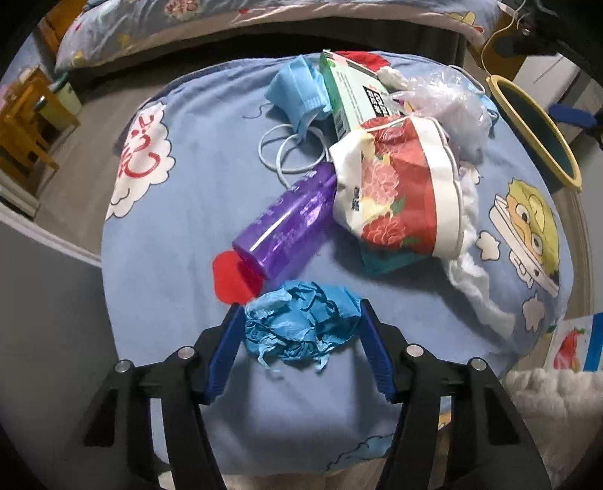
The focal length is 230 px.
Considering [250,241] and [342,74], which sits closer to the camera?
[250,241]

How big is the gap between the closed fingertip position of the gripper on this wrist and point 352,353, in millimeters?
43

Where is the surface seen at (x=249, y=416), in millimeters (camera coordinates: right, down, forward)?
(-33, 106, 116)

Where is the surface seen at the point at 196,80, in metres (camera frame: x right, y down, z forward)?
(-0.124, -0.198, 0.199)

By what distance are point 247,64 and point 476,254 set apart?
316mm

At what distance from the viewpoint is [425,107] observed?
0.146 m

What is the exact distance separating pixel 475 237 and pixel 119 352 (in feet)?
0.893

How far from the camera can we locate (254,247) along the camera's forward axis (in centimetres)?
12.3

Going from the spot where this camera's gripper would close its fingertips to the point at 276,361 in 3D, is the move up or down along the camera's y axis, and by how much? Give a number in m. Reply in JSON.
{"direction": "down", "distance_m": 0.033}

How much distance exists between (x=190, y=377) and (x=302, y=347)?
0.217 feet

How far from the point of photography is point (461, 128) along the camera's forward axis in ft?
0.508

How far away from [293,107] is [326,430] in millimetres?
234

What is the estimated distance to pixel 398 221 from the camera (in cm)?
12.1

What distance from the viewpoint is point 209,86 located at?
194 mm

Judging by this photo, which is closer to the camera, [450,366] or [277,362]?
[450,366]

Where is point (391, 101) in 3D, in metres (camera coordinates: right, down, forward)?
(0.083, -0.137, 0.173)

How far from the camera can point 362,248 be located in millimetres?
146

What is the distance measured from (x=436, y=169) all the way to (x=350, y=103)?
8.2cm

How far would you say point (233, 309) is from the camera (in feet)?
0.356

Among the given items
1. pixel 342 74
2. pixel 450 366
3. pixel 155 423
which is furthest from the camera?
pixel 342 74

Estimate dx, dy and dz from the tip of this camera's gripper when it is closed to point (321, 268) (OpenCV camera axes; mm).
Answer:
(13, -22, 18)

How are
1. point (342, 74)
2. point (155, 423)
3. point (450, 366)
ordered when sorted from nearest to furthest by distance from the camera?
point (450, 366), point (155, 423), point (342, 74)

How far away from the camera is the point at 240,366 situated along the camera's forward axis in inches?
4.98

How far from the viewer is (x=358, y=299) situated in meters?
0.123

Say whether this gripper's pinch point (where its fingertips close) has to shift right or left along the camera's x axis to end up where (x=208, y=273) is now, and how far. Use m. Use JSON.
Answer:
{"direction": "left", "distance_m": 0.061}

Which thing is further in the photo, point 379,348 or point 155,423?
point 155,423

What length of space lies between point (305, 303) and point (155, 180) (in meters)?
0.164
